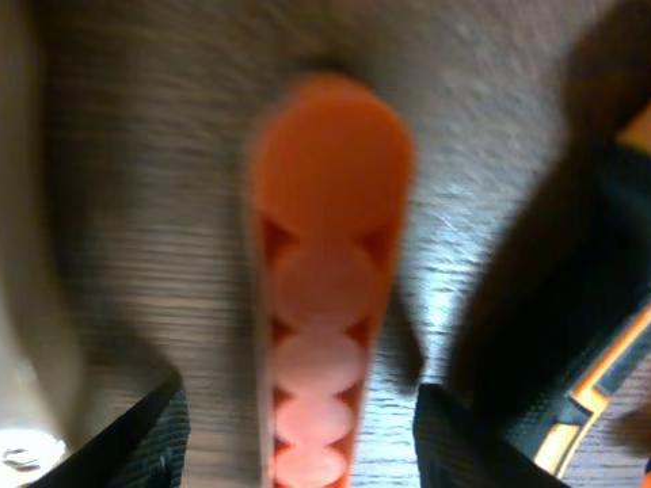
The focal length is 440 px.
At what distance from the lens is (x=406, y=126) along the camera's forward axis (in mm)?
72

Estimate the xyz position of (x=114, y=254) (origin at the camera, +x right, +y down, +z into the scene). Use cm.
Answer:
(-3.9, 0.2, 7.8)

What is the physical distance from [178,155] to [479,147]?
0.05m

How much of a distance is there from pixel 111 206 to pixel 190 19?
3.3cm

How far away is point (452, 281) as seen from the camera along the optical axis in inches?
3.44

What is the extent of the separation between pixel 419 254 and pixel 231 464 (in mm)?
74

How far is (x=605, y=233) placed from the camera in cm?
7.3

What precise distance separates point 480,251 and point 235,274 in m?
0.05

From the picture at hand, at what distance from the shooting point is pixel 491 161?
7.6 centimetres

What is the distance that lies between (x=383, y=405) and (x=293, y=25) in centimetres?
8.3

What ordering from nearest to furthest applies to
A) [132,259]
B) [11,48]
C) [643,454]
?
1. [11,48]
2. [132,259]
3. [643,454]

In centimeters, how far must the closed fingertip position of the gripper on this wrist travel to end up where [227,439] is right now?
2.5

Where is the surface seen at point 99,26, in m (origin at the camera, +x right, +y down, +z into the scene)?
(-0.032, -0.031, 0.059)

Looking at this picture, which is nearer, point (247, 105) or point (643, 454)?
point (247, 105)

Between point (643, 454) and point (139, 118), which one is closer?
point (139, 118)

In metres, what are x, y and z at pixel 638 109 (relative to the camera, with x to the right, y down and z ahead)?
(0.050, -0.022, 0.073)

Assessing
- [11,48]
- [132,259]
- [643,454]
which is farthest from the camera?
[643,454]

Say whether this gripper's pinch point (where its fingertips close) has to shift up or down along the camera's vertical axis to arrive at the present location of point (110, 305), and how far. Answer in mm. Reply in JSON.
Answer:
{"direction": "up", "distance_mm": 22}

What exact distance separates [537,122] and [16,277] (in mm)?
94

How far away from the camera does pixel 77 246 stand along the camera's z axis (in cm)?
7.6

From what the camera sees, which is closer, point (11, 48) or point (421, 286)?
point (11, 48)

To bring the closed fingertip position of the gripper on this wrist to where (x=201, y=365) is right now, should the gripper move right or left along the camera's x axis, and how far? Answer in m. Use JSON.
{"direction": "left", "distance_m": 0.020}

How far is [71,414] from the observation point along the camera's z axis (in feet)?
0.32

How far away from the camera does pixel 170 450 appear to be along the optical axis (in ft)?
0.27

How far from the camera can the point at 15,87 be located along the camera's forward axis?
0.06m

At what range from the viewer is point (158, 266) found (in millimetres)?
81

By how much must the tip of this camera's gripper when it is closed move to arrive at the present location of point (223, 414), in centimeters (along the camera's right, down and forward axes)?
(-1.7, 0.5, 0.7)
